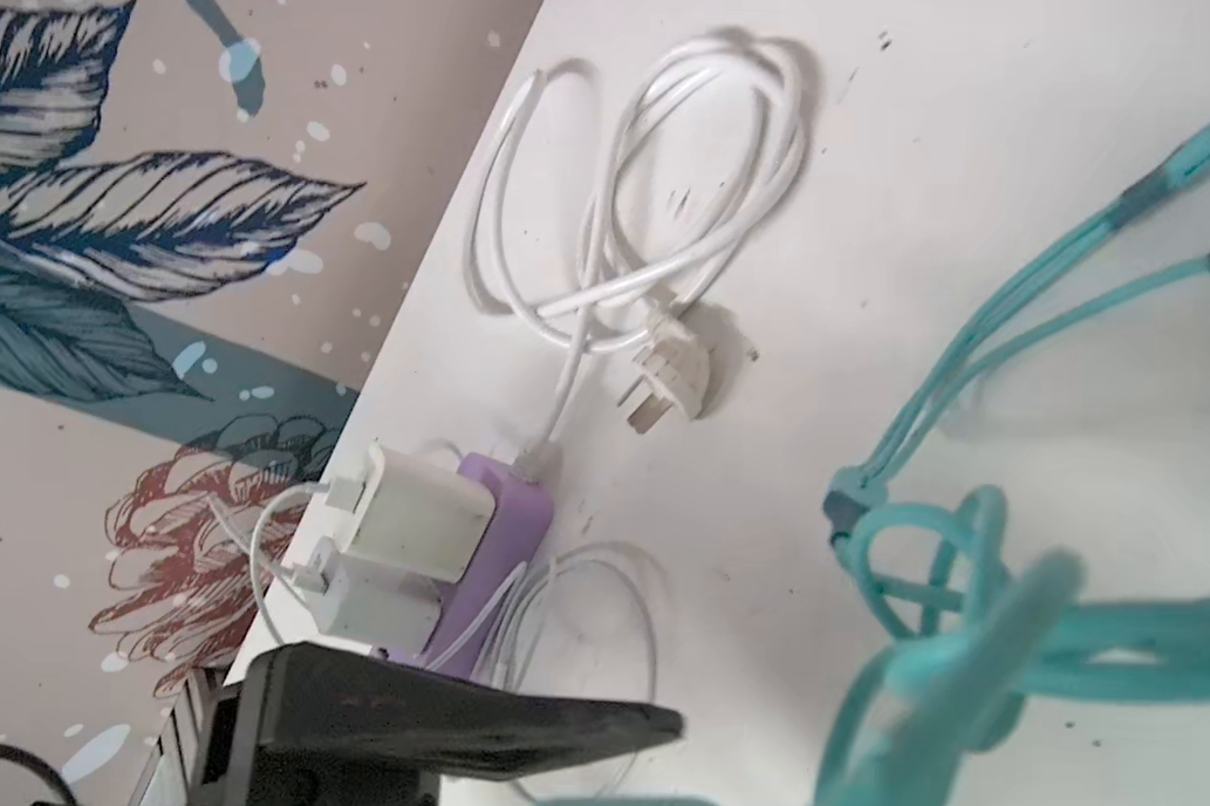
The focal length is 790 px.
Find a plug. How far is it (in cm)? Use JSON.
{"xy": [672, 357], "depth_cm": 33.0}
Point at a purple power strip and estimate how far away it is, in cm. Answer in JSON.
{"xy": [525, 504], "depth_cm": 38.5}
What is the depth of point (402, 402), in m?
0.535
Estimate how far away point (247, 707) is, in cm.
16.5
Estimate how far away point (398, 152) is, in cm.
59.3
